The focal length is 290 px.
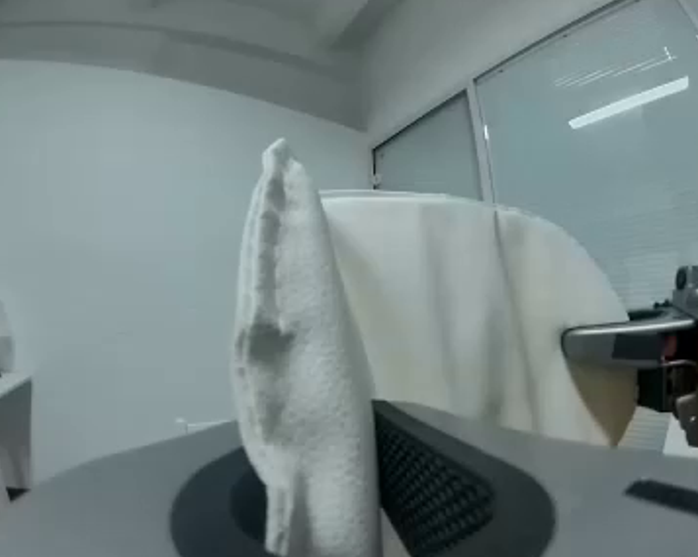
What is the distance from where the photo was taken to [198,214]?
160.5 centimetres

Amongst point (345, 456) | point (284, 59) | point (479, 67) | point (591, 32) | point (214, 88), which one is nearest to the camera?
point (345, 456)

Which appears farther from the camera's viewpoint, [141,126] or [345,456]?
[141,126]

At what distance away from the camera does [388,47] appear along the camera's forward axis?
2.07 metres

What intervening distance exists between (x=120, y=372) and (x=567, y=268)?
188.0cm

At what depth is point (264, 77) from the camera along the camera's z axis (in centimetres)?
199.2

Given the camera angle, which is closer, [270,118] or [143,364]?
[143,364]

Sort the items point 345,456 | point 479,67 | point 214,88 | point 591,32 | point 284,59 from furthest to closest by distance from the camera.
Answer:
point 284,59, point 214,88, point 479,67, point 591,32, point 345,456

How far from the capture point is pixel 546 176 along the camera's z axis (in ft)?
3.77

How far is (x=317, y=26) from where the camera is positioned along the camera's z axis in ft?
6.91

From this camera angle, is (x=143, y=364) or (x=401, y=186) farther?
(x=401, y=186)

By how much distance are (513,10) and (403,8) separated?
3.741ft

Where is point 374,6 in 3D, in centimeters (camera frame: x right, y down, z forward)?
(22.6, -243.3, 203.2)

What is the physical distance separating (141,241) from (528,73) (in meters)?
2.24

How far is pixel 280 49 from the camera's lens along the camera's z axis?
6.626 feet

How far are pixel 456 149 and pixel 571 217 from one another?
0.79 meters

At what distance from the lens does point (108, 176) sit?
1336 millimetres

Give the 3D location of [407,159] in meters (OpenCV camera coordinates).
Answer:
(0.407, -0.825, 1.920)

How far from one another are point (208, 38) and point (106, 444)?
283.2 cm

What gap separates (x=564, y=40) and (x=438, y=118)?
2.806 ft

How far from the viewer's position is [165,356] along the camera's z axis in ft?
4.82

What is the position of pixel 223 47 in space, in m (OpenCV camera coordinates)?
(-0.981, -1.778, 1.805)

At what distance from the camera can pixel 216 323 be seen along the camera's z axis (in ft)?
5.35
